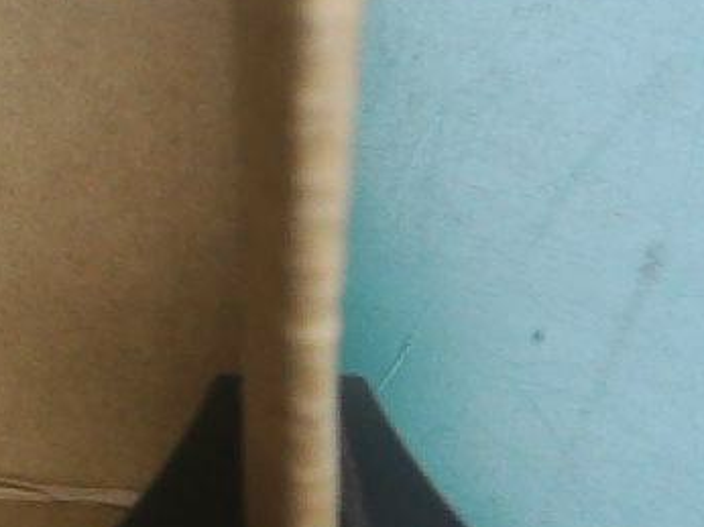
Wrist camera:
How far from the camera would you say the point at column 397, row 442 is? Round it. Spell it out.
Four inches
distance camera the point at column 513, row 15
Round it. Spell it out.
Eleven inches
Q: distance between the point at column 641, row 184 and the point at column 479, row 49? Round it. Spell it out.
Two inches
Report the depth value at the point at column 479, row 49. Round it. Spell it out.
Eleven inches
How far into the scene is the point at column 513, row 342, counting from the camera? Round it. Spell it out.
Twelve inches
Camera distance of the point at column 471, row 230? Round it. Spell it out.
Eleven inches
Camera-to-point at column 641, row 184 range? Round it. Spell it out.
Twelve inches
